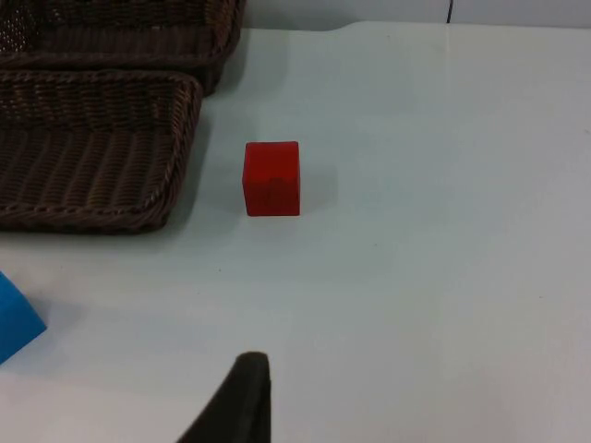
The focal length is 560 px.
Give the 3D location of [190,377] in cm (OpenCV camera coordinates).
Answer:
(-7.7, 10.4, 41.9)

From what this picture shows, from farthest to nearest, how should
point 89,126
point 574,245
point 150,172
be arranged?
point 89,126 → point 150,172 → point 574,245

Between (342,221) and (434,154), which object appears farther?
(434,154)

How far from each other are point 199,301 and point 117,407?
0.332ft

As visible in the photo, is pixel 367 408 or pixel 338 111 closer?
pixel 367 408

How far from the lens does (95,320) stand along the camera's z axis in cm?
45.4

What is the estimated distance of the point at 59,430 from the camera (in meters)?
0.398

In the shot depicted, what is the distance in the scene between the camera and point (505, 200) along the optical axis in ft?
1.713

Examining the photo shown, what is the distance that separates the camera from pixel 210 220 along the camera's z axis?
1.705 feet

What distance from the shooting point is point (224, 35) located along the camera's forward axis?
0.597 meters

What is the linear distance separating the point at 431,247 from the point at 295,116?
22.1cm

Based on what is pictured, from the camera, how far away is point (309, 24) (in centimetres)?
74.3

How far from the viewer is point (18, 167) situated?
556 mm

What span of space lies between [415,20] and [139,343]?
20.97 inches

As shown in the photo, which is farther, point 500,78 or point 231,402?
point 500,78

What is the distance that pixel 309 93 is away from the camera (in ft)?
2.093

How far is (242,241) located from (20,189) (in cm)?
22.0

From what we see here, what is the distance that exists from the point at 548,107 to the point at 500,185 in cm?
13.8

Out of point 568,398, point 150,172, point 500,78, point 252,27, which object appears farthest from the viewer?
point 252,27

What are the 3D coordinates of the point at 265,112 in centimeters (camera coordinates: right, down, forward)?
(-3.2, -13.8, 61.9)

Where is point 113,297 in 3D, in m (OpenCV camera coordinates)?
(-0.150, 0.050, 0.468)

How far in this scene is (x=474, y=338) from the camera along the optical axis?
43.2 cm

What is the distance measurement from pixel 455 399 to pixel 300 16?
1.753ft
